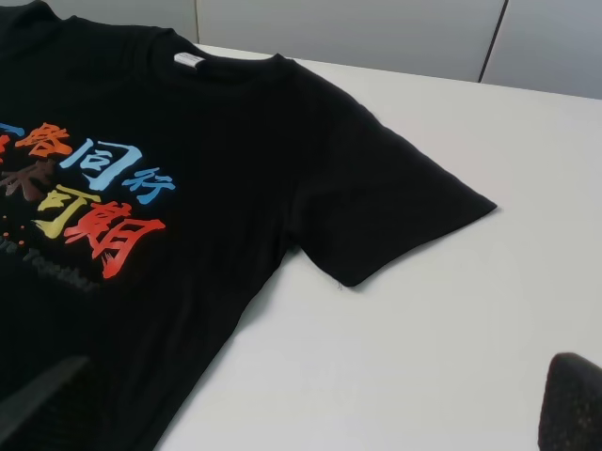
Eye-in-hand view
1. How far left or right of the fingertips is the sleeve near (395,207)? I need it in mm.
right: 88
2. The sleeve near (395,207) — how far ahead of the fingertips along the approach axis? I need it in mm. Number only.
356
